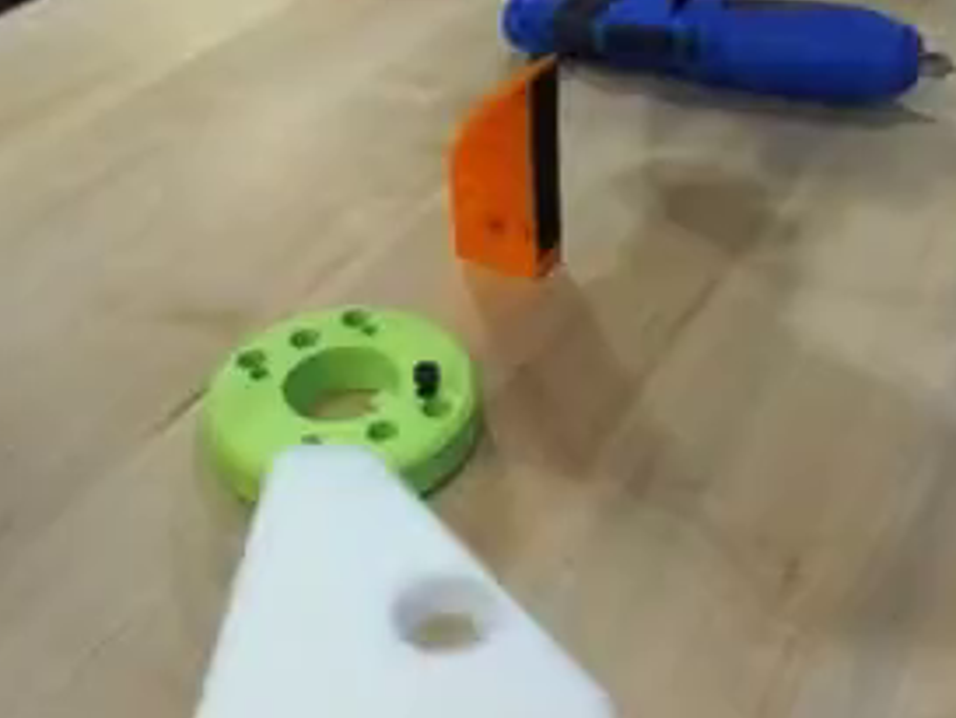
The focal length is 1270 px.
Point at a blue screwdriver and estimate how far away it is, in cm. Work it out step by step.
Location: (814, 50)
Opposite edges: (502, 20), (955, 65)
Size in pixels = sqrt((955 - 502)^2 + (65 - 20)^2) = 455 px
Real size: about 22.8 cm
Distance = focal length * real size / size in pixels = 1270 * 22.8 / 455 = 63.6 cm
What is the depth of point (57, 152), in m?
0.584
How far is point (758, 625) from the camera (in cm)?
36.3
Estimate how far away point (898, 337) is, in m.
0.469
